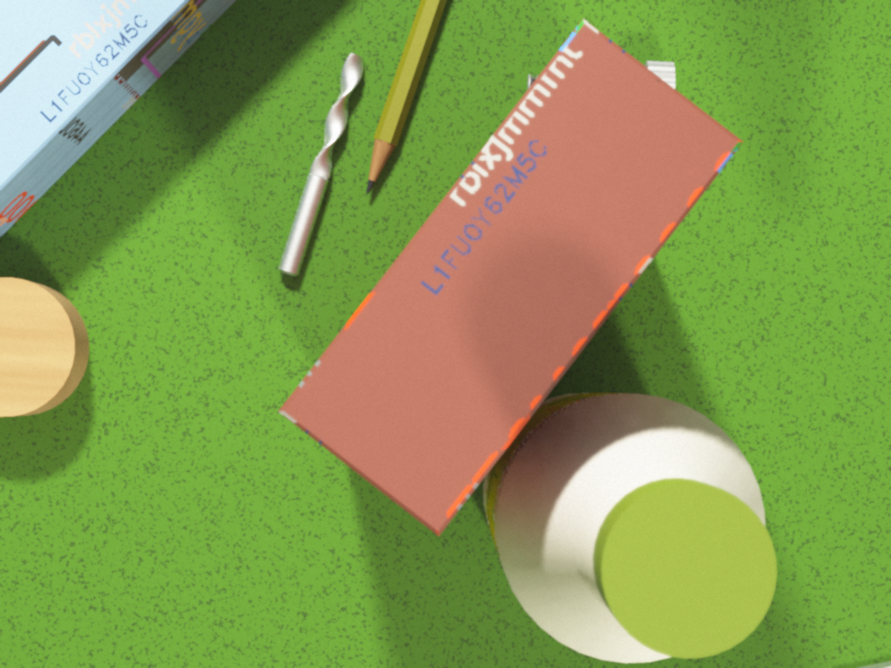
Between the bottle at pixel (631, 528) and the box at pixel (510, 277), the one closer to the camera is the bottle.
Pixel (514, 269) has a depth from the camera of three hundred fifty-three millimetres.
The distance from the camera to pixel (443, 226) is three hundred fifty-three millimetres.
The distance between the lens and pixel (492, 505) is four hundred thirty-two millimetres.
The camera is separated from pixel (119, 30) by four hundred ninety-six millimetres.
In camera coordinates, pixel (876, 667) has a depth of five hundred twenty-eight millimetres.
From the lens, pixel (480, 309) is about three hundred fifty-two millimetres away.
